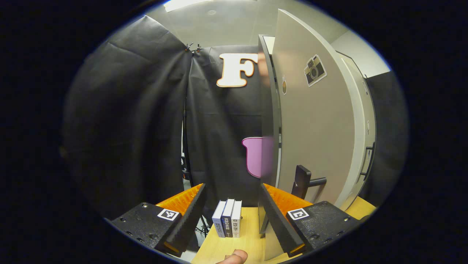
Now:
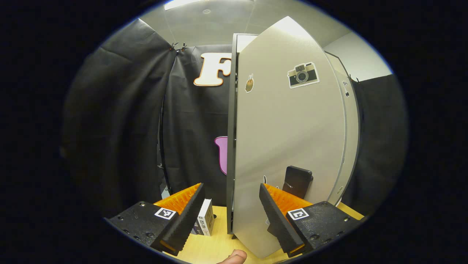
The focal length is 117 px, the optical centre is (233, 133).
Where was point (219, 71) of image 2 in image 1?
[241, 71]
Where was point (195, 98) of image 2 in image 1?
[218, 99]
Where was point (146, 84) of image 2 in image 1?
[166, 85]
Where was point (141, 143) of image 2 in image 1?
[164, 148]
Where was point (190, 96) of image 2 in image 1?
[212, 98]
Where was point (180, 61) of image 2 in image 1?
[197, 62]
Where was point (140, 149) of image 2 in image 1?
[164, 154]
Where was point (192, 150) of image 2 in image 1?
[218, 153]
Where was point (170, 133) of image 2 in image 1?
[195, 136]
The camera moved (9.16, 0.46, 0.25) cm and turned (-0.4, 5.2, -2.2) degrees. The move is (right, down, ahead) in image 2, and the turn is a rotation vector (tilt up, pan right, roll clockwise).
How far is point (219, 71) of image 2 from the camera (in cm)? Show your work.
In image 1: (241, 71)
Lens distortion: too large to triangulate
Depth ~ 60.8 cm
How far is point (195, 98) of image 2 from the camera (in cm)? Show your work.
In image 1: (218, 99)
Lens distortion: too large to triangulate
Depth ~ 62.2 cm
